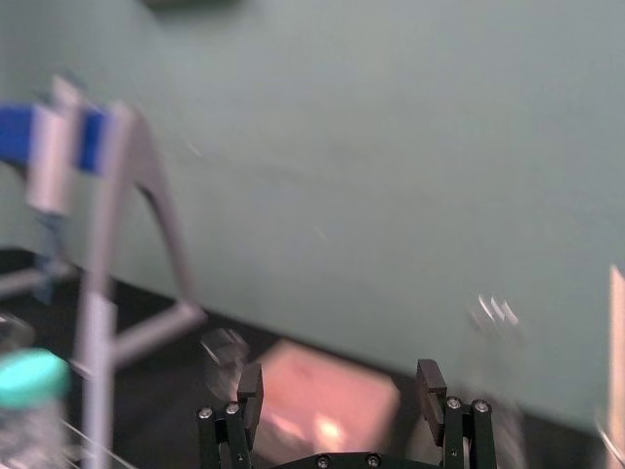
I'm wondering how far pixel (220, 298) is from pixel (307, 293). Give it in inches. Number only.
Answer: 9.5
I'm wondering how far pixel (170, 214) is from pixel (472, 47). Give it in inches. Number only.
Answer: 19.0
I'm wondering how far pixel (551, 260) is from pixel (298, 343). Give it in inches. Number only.
Answer: 15.9
Compute the depth of pixel (298, 343) in camera coordinates. Give it in inches. Number only.
Answer: 18.9
Range to pixel (551, 260)? Give it in inches. Number only.
Answer: 22.7
checking depth order, pixel (472, 47) or pixel (307, 293) nearer the camera?
Answer: pixel (472, 47)
